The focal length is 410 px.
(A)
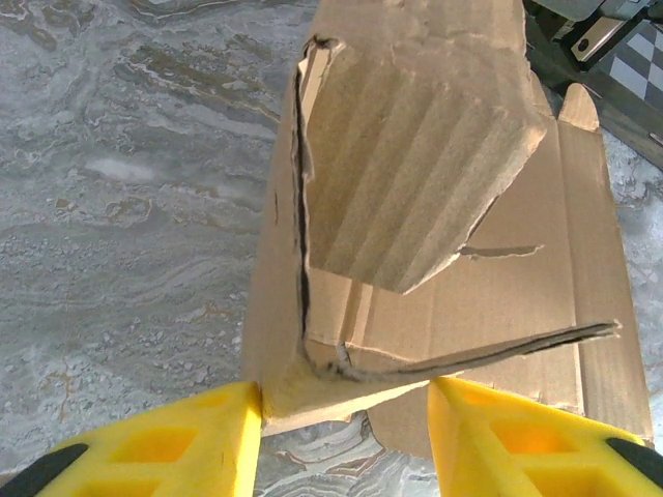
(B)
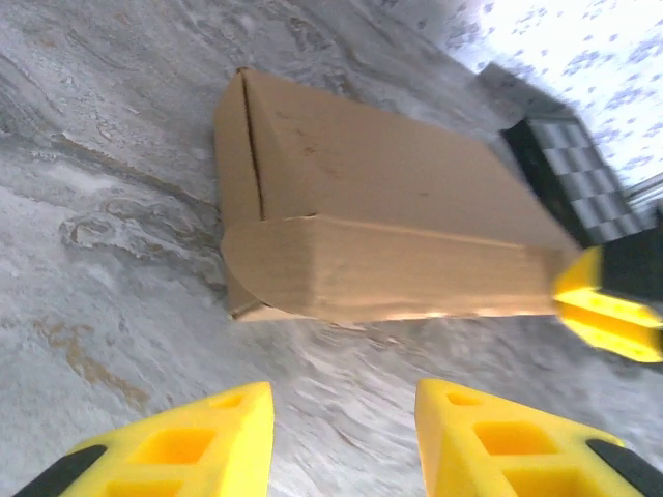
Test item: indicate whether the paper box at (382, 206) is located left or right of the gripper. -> right
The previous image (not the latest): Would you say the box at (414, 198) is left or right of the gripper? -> Confirmed: right.
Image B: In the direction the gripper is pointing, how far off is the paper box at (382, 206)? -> About 14.2 cm.
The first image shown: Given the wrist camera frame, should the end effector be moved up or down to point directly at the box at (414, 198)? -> Up, in its own frame.
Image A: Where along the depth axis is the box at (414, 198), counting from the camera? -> The depth is 9.5 cm.
